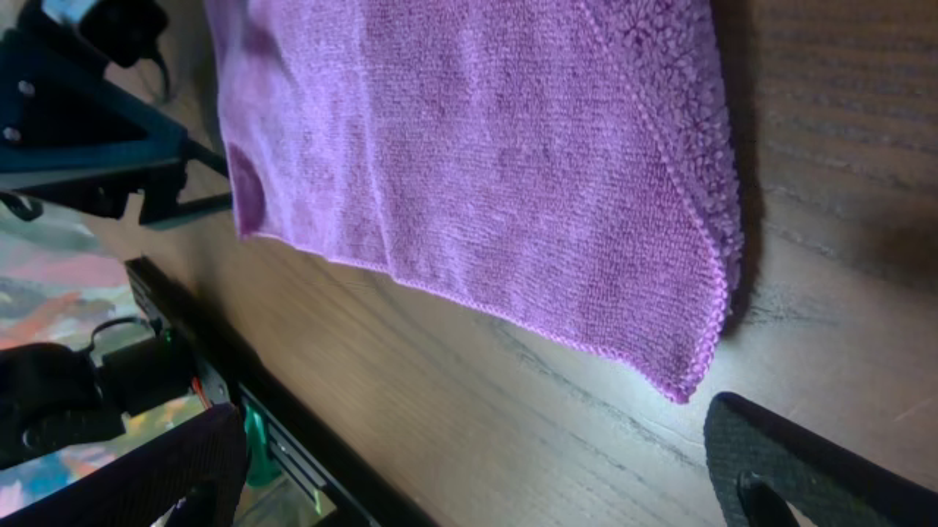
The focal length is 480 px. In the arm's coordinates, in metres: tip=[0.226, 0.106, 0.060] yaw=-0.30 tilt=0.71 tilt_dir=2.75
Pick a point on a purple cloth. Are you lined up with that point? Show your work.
Purple cloth: pixel (477, 141)
Where the gripper would land if lowered straight down: (613, 316)
Error right in the picture: about -0.056 m
Error up in the picture: about 0.046 m
Picture right, in the arm's axes = (cos(yaw), sin(yaw)) = (cos(-0.30), sin(-0.30)) = (0.955, -0.296)
Picture up, in the arm's axes = (-sin(yaw), cos(yaw)) = (0.296, 0.955)
Move = error right * picture right + error up * picture up = -0.056 * (0.955, -0.296) + 0.046 * (0.296, 0.955) = (-0.040, 0.061) m
Goal = tip + move = (0.226, 0.106) + (-0.040, 0.061) = (0.186, 0.167) m
Length of the move = sqrt((-0.040)^2 + 0.061^2) = 0.073 m
Lined up (within 0.02 m)? 0.073 >= 0.02, so no
